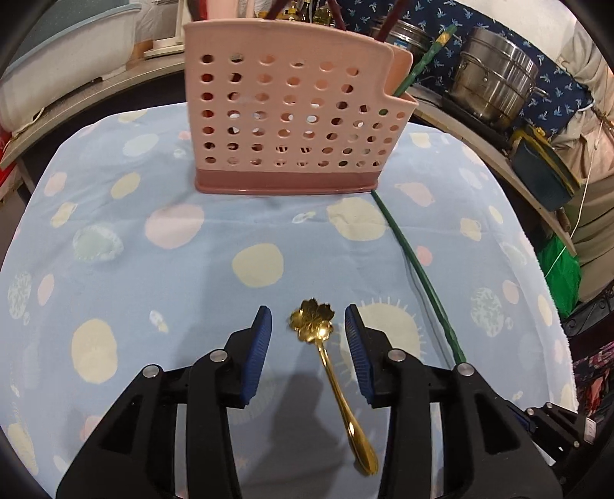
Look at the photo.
Quick one: depth of the spot at (320,450)?
A. 3.9 inches
B. 1.8 inches
A
Give me the direct distance from the spot at (387,314) to the spot at (320,450).
A. 5.7 inches
B. 4.1 inches
C. 2.9 inches
D. 8.1 inches
B
What's the z-distance of the spot at (244,311) from the camera?
A. 2.7 inches
B. 5.6 inches
B
Could you estimate how far the spot at (200,316) is from the camera?
A. 1.7 inches
B. 3.0 inches
C. 5.3 inches
D. 9.3 inches
C
Is the spot at (387,314) at less than 3 inches from the camera?
A. No
B. Yes
A
Between the spot at (486,210) and the spot at (302,380), what's closest to the camera?
A. the spot at (302,380)
B. the spot at (486,210)
A
Determine the distance from the spot at (302,380) to the spot at (244,311).
A. 1.2 inches
B. 2.2 inches
B
From the spot at (200,316), how far is the spot at (486,210)?
A. 13.8 inches
B. 21.9 inches
A
